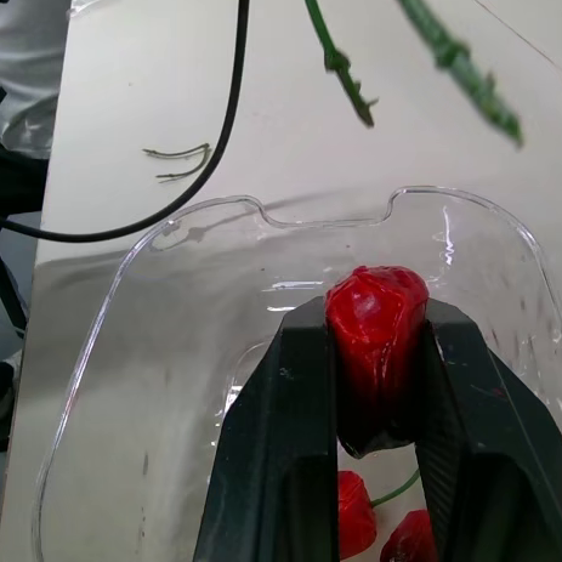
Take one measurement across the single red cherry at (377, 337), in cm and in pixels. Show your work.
Actual span ≈ 3.0 cm
Edge pixels: (377, 267), (377, 449)
Apparent span = 449 − 267 = 182 px
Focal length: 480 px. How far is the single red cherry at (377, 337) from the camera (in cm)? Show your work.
Depth = focal length × actual span / apparent span = 480 × 3.0 / 182 = 7.9 cm
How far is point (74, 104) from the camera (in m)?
0.417
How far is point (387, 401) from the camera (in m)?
0.074
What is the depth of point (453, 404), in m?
0.062
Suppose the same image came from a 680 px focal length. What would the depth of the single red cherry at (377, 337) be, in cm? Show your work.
Depth = focal length × actual span / apparent span = 680 × 3.0 / 182 = 11.2 cm
